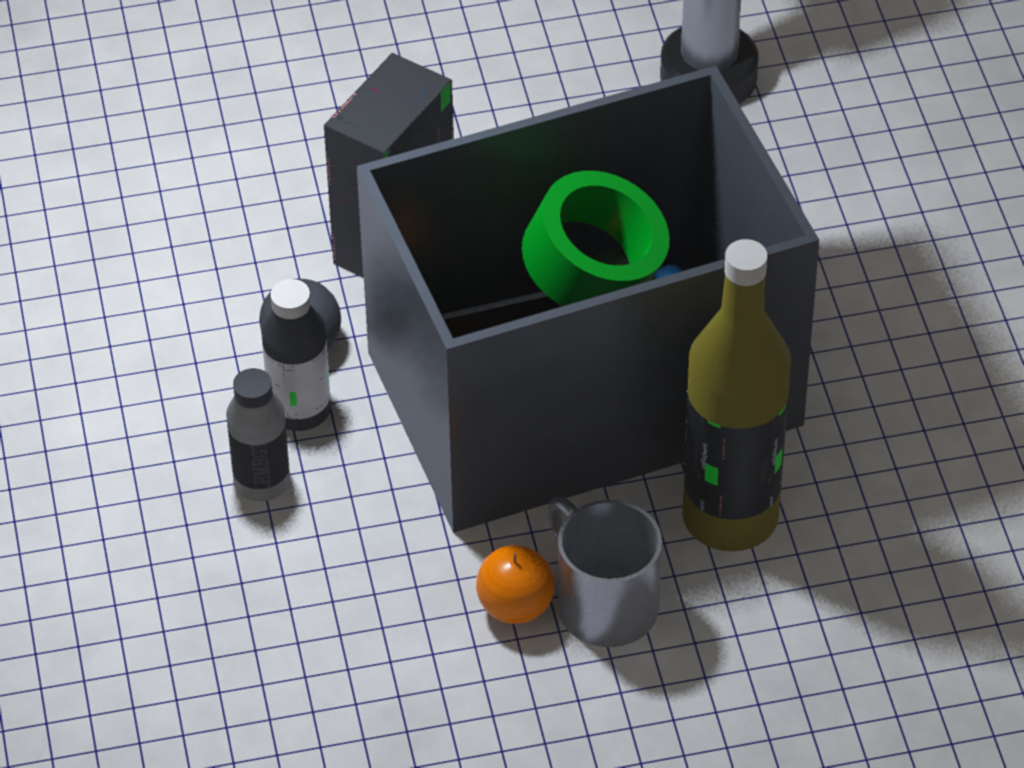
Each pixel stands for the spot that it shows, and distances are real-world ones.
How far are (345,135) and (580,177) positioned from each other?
0.203 metres

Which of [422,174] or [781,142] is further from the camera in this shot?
[781,142]

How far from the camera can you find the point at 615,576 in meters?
2.763

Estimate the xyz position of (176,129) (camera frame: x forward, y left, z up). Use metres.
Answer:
(3.085, 0.290, 0.220)

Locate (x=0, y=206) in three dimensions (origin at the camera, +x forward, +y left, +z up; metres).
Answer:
(3.028, 0.433, 0.150)

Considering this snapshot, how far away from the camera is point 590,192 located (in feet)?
9.126

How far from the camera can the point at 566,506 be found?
272.1 centimetres

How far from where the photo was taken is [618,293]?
2663 millimetres

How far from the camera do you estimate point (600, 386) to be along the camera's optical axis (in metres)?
2.729

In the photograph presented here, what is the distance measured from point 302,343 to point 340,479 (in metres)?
0.119

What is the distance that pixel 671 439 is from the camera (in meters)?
2.812

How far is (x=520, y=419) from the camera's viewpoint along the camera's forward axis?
2723 mm

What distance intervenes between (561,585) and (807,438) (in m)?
0.271

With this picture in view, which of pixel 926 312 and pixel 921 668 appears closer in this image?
pixel 921 668

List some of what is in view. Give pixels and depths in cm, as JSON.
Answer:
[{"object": "mug", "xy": [607, 570], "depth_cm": 276.6}]

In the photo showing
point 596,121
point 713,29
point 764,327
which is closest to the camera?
point 764,327

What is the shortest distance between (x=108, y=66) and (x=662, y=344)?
67.4cm

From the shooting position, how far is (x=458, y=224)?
2.831 m
